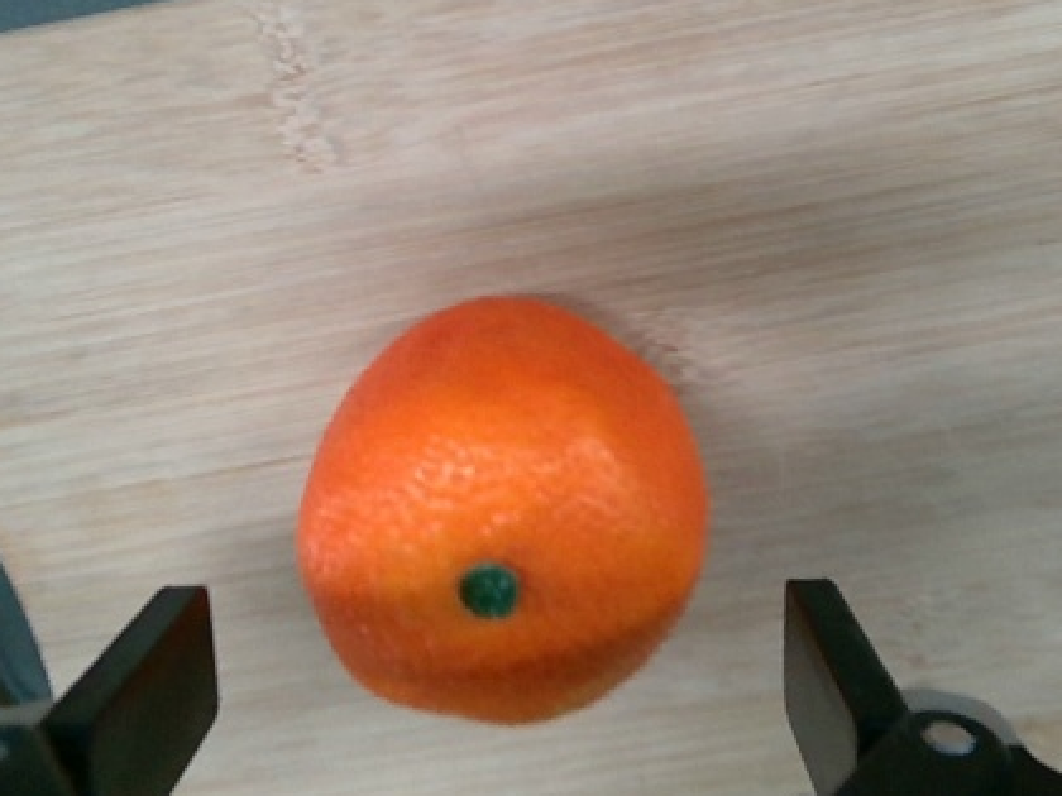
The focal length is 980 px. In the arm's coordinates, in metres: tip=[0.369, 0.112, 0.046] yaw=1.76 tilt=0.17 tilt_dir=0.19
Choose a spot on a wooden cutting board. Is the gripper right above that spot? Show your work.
Wooden cutting board: pixel (957, 162)
Going straight down, the gripper lands at: (502, 646)
Error right in the picture ≈ 0.086 m
Error up in the picture ≈ 0.074 m
Picture right, in the arm's axes = (cos(yaw), sin(yaw)) = (cos(1.76), sin(1.76)) = (-0.188, 0.982)
Picture up, in the arm's axes = (-sin(yaw), cos(yaw)) = (-0.982, -0.188)
Move = error right · picture right + error up · picture up = 0.086 · (-0.188, 0.982) + 0.074 · (-0.982, -0.188) = (-0.089, 0.071) m
Goal = tip + move = (0.369, 0.112) + (-0.089, 0.071) = (0.280, 0.183) m
Length of the move = √((-0.089)² + 0.071²) = 0.114 m
Lined up (within 0.02 m)? 0.114 ≥ 0.02, so no
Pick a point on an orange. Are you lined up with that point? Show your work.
Orange: pixel (501, 516)
Going straight down, the gripper lands at: (502, 646)
Error right in the picture ≈ 0.002 m
Error up in the picture ≈ 0.029 m
Picture right, in the arm's axes = (cos(yaw), sin(yaw)) = (cos(1.76), sin(1.76)) = (-0.188, 0.982)
Picture up, in the arm's axes = (-sin(yaw), cos(yaw)) = (-0.982, -0.188)
Move = error right · picture right + error up · picture up = 0.002 · (-0.188, 0.982) + 0.029 · (-0.982, -0.188) = (-0.029, -0.003) m
Goal = tip + move = (0.369, 0.112) + (-0.029, -0.003) = (0.340, 0.109) m
Length of the move = √((-0.029)² + (-0.003)²) = 0.029 m
Lined up (within 0.02 m)? 0.029 ≥ 0.02, so no
